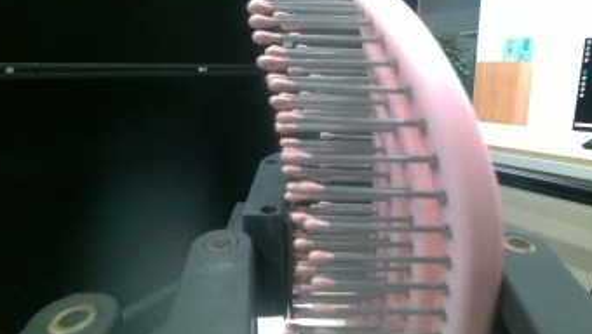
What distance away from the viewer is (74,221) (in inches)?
47.77

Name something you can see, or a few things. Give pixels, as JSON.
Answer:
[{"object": "brush", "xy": [432, 167]}]

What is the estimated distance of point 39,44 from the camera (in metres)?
1.060

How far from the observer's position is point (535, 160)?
1181mm

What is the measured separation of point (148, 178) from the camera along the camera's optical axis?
4.348 ft

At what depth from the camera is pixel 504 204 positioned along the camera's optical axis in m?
1.368

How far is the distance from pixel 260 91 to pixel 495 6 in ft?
11.599

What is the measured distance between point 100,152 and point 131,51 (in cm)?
33.3

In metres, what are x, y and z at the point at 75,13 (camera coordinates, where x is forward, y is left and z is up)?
(1.094, 0.628, 0.441)

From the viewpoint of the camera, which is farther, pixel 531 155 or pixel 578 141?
pixel 578 141

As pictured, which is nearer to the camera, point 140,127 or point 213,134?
point 140,127

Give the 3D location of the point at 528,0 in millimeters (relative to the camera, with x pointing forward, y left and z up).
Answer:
(3620, -2325, 1664)

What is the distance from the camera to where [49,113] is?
110.7 centimetres

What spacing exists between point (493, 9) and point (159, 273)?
13.517ft

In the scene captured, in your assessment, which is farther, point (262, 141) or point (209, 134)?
point (262, 141)

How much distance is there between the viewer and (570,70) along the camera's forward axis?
11.206ft

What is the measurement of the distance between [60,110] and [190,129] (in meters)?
0.401

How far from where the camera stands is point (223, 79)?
4.607ft
